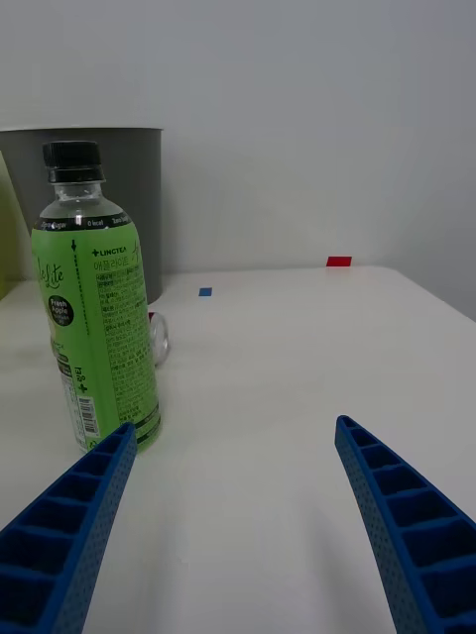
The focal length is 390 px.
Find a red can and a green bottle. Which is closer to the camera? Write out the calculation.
Red can: pixel (159, 337), depth ≈ 38.6 cm
Green bottle: pixel (93, 306), depth ≈ 22.5 cm
Depths: 22.5 < 38.6
Closer to the camera: green bottle
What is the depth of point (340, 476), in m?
0.260
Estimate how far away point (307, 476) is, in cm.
26.0
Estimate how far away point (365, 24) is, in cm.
54.1
